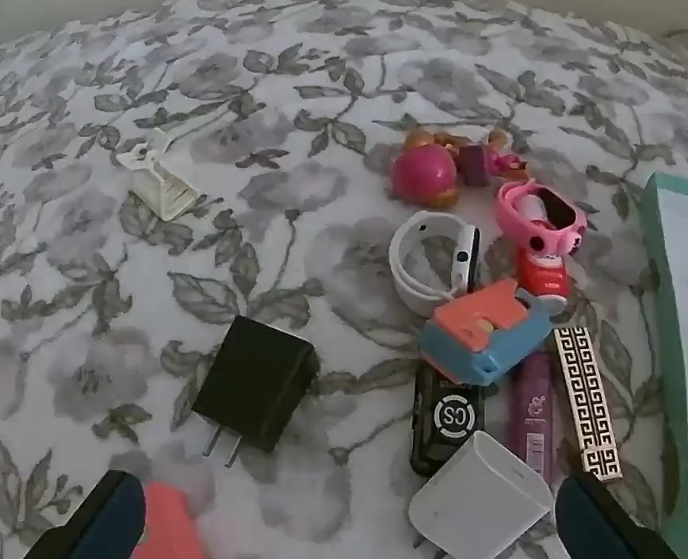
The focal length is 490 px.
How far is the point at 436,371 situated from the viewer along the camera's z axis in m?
0.212

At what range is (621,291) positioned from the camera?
0.255m

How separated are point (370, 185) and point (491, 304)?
0.127m

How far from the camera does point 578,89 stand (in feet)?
1.192

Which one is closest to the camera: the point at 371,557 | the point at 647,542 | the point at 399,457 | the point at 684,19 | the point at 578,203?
the point at 647,542

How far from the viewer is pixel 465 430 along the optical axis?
0.639ft

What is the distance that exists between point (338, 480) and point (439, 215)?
0.499 feet

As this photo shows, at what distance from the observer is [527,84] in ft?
1.201

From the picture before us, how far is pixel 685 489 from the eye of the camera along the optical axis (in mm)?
163

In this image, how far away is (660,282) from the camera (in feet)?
0.778

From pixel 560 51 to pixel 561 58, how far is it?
14 millimetres

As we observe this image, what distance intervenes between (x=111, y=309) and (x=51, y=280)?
6.5cm

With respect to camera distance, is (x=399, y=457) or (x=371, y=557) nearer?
(x=371, y=557)

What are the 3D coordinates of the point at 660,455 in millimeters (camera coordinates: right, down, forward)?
(164, 85, 200)

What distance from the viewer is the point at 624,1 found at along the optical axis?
439mm

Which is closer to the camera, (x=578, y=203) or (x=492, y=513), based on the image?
(x=492, y=513)

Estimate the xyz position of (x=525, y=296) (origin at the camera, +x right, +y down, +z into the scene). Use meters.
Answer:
(0.092, 0.007, 0.237)

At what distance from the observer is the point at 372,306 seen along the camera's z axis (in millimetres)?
262

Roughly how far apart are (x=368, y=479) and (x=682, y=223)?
0.266 metres

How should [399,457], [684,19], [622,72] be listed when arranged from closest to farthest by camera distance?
[399,457] < [622,72] < [684,19]

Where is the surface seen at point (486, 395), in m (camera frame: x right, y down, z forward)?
(0.070, 0.056, 0.228)

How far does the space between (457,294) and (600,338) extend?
3.44 inches

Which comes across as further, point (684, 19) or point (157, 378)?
point (684, 19)
